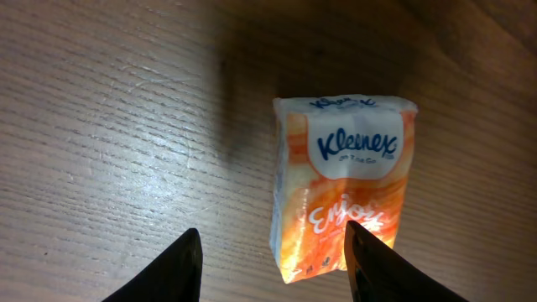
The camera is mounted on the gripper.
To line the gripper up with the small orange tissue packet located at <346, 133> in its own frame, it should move 2.6 centimeters right and 3.9 centimeters up.
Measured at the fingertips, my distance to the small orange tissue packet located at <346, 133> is 4.8 centimeters.
